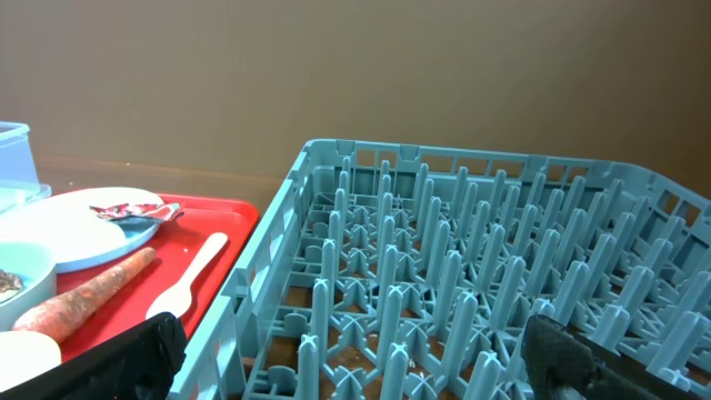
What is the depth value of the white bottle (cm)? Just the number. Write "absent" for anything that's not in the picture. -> absent
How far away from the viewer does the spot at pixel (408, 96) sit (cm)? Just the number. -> 56.2
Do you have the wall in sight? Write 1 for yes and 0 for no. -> 1
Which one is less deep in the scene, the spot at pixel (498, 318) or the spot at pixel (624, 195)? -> spot at pixel (498, 318)
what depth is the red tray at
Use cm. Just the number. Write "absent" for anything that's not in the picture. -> 49.6
